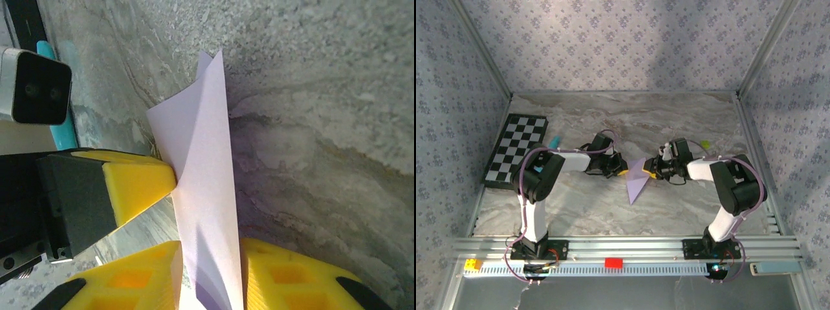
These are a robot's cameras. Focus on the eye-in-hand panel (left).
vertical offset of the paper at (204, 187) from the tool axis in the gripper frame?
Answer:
up by 3 mm
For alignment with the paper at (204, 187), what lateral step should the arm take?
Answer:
left by 3 mm
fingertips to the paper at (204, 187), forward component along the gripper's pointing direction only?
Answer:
roughly 39 mm
